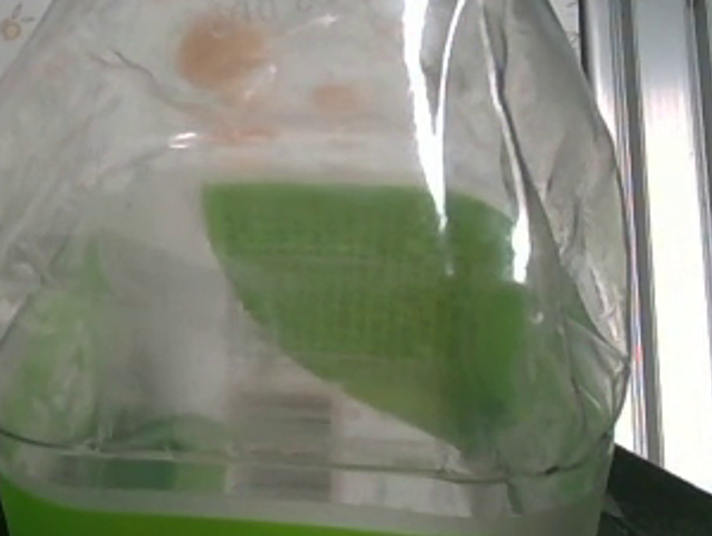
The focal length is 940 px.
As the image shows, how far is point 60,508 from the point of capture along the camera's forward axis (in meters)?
0.076

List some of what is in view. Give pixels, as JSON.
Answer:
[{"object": "short squat green bottle", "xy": [291, 396]}]

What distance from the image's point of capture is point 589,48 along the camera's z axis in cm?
38.6

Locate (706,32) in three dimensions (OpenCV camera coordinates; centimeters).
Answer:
(14.2, -9.6, 38.5)

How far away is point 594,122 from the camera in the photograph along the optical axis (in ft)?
1.221

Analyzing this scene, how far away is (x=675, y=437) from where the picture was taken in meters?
0.352

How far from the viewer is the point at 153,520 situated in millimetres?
73

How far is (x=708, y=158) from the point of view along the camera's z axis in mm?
374

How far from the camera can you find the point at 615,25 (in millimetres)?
388

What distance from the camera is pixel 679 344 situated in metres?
0.359
